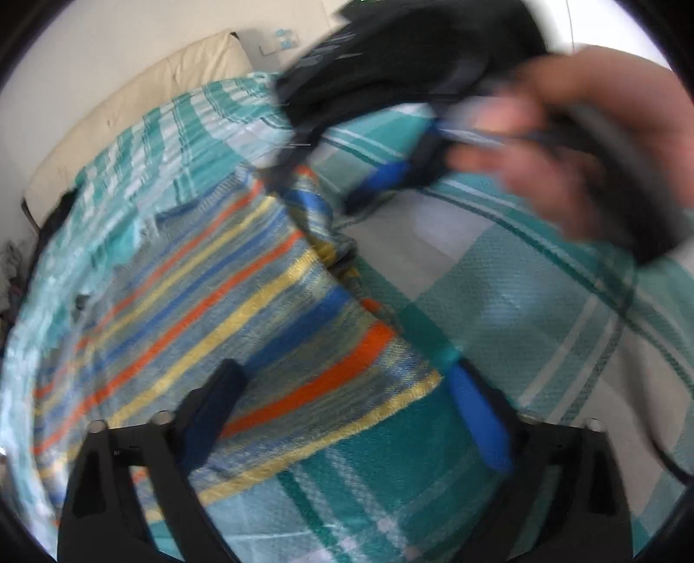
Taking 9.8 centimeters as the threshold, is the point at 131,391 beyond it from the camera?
Yes
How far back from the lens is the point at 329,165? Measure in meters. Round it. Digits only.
0.22
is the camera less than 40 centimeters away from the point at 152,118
No
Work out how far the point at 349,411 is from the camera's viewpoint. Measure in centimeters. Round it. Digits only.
9
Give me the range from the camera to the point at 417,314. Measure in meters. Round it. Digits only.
0.12
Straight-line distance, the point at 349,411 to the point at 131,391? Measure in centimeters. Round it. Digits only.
15
